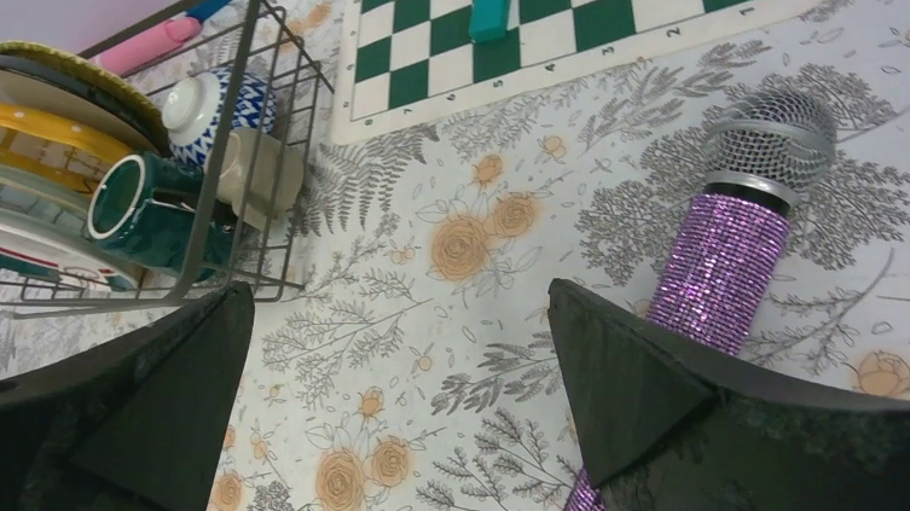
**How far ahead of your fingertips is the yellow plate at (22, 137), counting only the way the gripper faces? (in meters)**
0.250 m ahead.

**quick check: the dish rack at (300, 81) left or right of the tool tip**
I'm going with left.

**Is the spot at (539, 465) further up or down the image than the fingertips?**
The spot at (539, 465) is further down in the image.

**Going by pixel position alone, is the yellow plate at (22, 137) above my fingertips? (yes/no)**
Yes.

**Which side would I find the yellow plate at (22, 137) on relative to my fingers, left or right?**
Going by the photo, left.

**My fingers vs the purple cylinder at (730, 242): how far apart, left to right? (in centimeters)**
Should be 14.4 cm to the right.

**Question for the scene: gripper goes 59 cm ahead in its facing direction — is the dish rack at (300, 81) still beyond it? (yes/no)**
No.

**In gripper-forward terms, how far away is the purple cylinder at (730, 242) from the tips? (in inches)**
Looks like 2.3 in.

